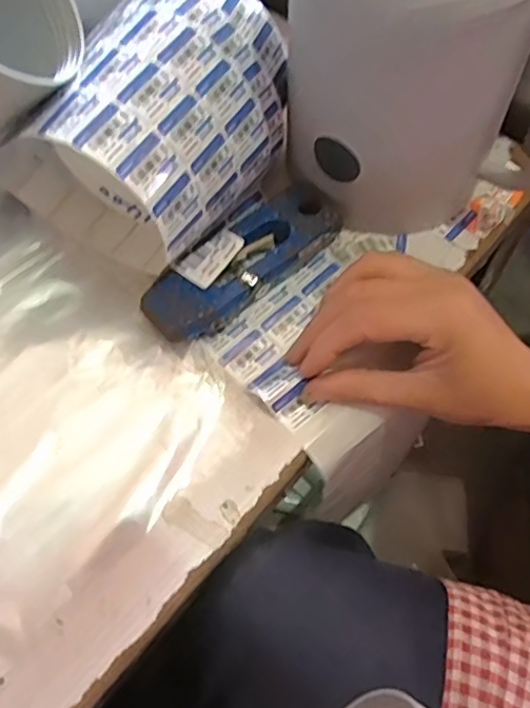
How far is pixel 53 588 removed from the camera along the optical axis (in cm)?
30.6

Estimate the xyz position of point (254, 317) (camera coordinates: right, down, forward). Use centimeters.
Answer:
(-0.6, -2.2, 37.9)

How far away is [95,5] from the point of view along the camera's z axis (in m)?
0.40

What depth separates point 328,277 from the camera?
0.40m

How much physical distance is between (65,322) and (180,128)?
13.1 cm

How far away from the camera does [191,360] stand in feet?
1.18

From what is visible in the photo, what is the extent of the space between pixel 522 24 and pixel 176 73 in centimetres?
17.2

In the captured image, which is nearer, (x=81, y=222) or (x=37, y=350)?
(x=37, y=350)

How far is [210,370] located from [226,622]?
13.6cm

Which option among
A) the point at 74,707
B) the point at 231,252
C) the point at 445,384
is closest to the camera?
the point at 74,707

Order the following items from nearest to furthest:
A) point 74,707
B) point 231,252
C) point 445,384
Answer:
point 74,707 < point 445,384 < point 231,252

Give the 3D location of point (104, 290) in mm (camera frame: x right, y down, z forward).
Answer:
(-98, -39, 379)

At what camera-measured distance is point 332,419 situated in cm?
34.9

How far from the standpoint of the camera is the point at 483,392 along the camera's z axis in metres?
0.33

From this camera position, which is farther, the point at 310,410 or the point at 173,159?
the point at 310,410

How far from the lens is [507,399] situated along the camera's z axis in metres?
0.33

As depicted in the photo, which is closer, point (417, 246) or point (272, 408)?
point (272, 408)

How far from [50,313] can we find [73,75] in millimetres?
132

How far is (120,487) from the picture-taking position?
0.33 metres

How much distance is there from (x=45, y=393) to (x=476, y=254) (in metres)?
0.28

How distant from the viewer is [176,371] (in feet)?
1.17

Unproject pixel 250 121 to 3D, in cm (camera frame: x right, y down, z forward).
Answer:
(-0.8, -13.3, 35.3)

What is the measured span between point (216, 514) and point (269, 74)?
0.838 ft
